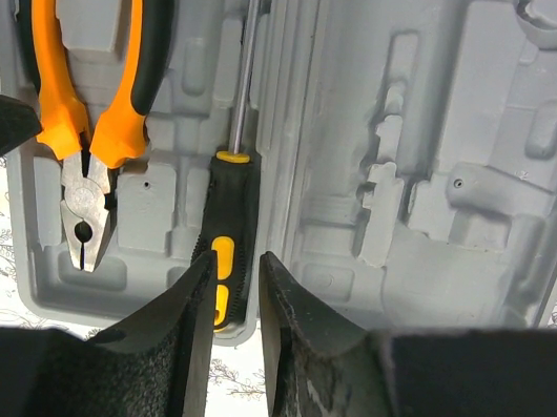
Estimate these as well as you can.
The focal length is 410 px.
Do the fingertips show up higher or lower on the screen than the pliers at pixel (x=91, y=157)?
lower
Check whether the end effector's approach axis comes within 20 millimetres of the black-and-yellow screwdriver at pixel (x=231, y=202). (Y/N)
Y
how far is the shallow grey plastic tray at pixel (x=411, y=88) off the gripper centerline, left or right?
right 75 millimetres
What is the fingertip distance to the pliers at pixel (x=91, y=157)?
approximately 84 millimetres
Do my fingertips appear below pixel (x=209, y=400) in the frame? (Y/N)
N
